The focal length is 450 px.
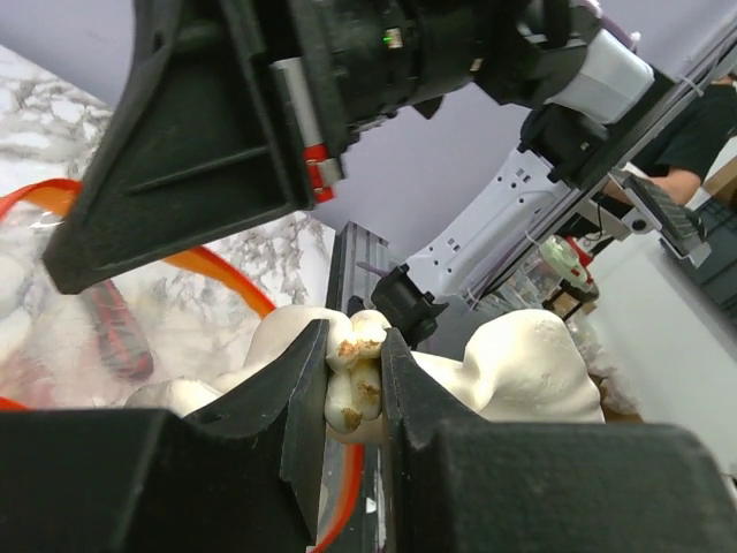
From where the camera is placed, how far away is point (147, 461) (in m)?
0.035

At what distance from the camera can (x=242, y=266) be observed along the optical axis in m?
0.615

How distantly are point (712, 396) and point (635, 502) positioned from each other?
2.655 meters

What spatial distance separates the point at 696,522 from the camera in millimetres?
29

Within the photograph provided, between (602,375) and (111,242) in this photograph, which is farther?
(602,375)

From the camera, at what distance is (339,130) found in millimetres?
156

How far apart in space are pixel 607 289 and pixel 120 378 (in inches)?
119.78

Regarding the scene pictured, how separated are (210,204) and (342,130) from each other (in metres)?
0.053

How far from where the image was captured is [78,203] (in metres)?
0.136

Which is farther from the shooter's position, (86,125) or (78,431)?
(86,125)

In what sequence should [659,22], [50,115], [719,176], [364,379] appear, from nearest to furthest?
[364,379]
[50,115]
[659,22]
[719,176]

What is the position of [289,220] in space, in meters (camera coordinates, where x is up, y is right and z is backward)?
(0.103, -0.138, -0.759)

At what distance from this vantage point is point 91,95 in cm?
68.5

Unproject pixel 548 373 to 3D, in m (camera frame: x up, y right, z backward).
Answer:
(-0.030, 0.059, -0.149)

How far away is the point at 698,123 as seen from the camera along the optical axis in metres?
1.205

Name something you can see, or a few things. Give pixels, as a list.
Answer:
- zipper strip (219,278)

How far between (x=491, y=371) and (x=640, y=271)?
3060 mm

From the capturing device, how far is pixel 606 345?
2.713m
